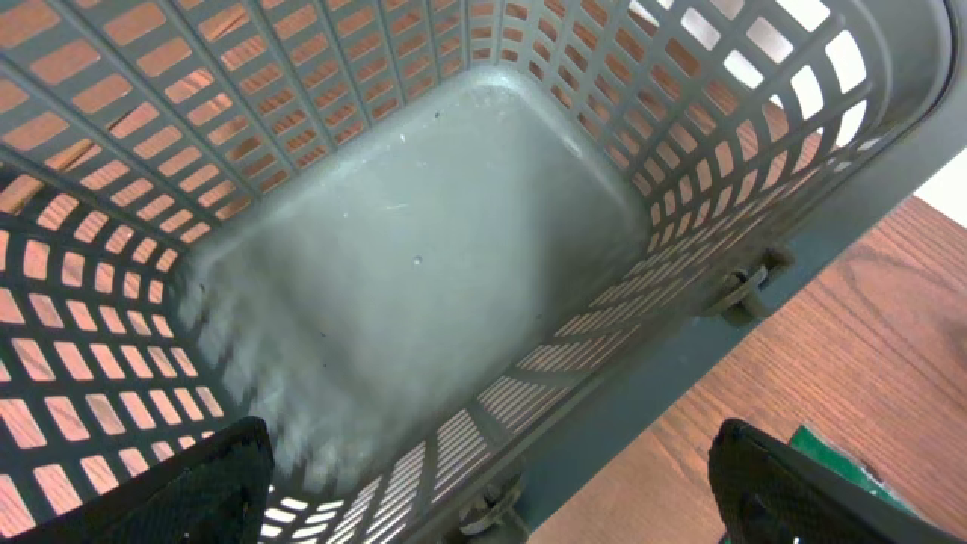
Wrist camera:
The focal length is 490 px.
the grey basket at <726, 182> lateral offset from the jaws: Right by 15.8 centimetres.
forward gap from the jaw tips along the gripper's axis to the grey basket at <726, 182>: 24.9 centimetres.
